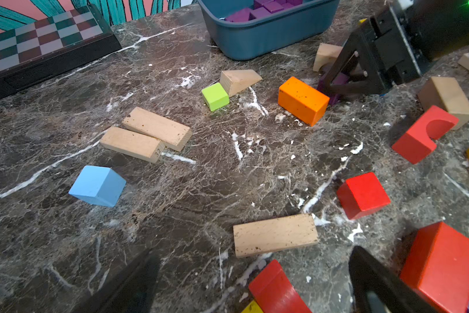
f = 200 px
<question>If the red curved wooden block seen at (x=415, y=145) were moved to the opposite side of the gripper, would it then be to the right of the gripper from the camera's view?</question>
<answer>no</answer>
<question>If a tape measure were stretched from the red curved wooden block seen at (x=415, y=145) to the orange block seen at (x=301, y=99), which way would it unroll in the image, right or left?</question>
<answer>left</answer>
<question>A caption banner slides in from one edge of the photo. From which edge, bottom or top, must it come to cover the light blue block seen at (x=97, y=187) before the orange block seen at (x=301, y=99)?</question>
<answer>bottom</answer>
<question>Scanning the image from right to left, is the light blue block seen at (x=97, y=187) passed before the orange block seen at (x=301, y=99)?</question>
<answer>no</answer>
<question>If the photo is cropped starting at the lower edge, would the orange block seen at (x=301, y=99) be removed before the light blue block seen at (x=97, y=187)?</question>
<answer>no</answer>
